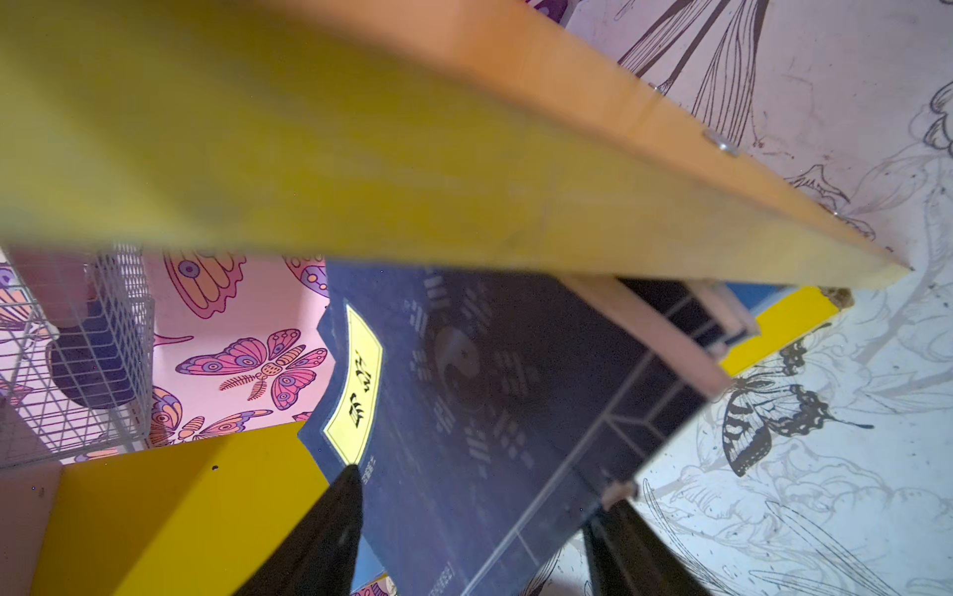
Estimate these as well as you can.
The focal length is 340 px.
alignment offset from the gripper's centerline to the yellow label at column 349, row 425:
left: 2.1 inches, down: 1.4 inches
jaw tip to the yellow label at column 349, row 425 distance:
3.3 inches
